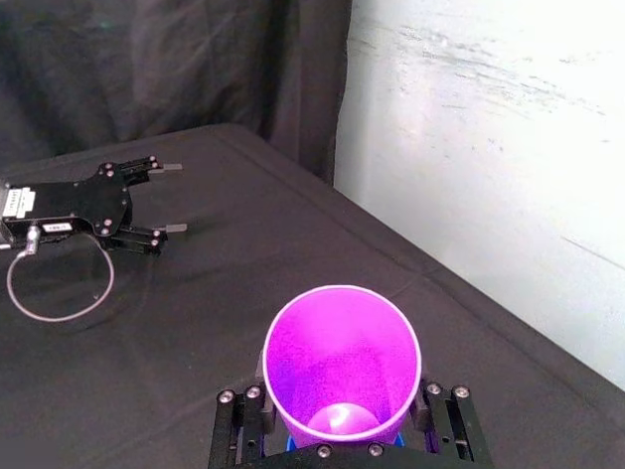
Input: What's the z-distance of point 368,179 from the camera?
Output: 0.980 m
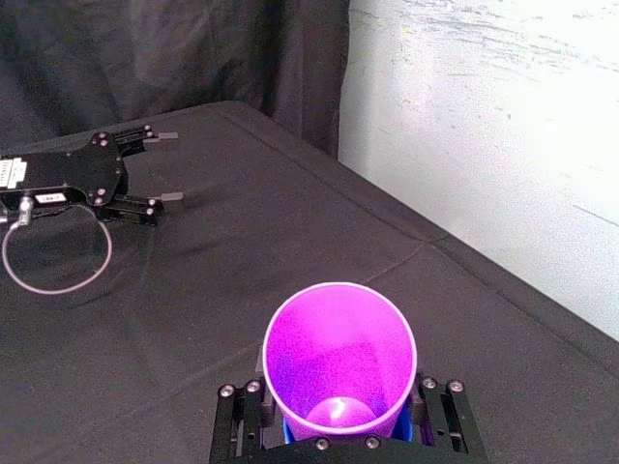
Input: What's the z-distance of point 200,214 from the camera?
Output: 0.490 m
